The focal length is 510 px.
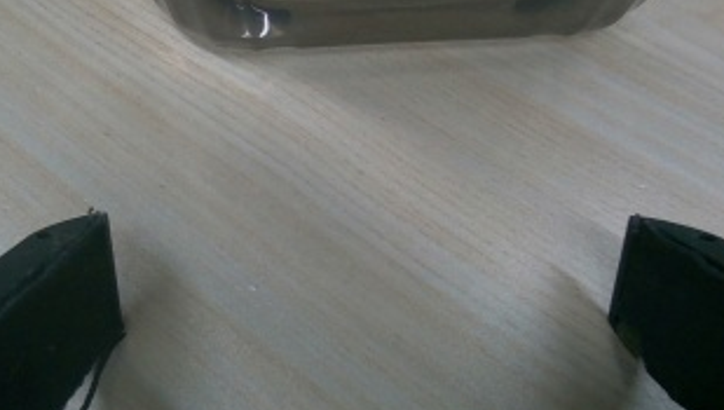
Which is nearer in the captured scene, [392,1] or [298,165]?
[298,165]

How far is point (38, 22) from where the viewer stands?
0.412 ft

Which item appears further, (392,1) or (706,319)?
(392,1)

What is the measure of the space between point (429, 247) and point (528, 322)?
0.024 meters

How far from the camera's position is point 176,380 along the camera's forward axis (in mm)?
92

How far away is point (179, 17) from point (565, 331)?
11.4cm

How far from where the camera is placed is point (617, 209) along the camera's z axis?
0.114 meters

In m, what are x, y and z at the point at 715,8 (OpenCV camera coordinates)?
(0.093, -0.052, 0.142)

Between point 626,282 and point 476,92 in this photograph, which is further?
point 476,92

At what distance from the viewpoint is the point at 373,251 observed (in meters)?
0.106

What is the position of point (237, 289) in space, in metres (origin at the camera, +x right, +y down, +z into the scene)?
(-0.025, 0.017, 0.100)

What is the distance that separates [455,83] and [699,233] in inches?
2.50

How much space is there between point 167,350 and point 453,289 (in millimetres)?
57

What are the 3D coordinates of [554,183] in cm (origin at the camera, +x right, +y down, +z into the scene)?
(4.2, -0.5, 11.6)

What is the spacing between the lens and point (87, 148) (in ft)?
0.364

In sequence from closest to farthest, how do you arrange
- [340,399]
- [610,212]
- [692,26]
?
[340,399], [610,212], [692,26]

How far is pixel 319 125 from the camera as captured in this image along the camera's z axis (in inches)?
4.64

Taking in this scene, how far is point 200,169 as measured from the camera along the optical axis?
111 mm

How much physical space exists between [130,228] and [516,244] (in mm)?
81

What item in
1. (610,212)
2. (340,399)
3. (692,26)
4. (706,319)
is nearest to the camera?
(706,319)

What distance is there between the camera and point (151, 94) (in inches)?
4.65

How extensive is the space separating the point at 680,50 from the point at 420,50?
66 millimetres

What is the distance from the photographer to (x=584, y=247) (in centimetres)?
11.0
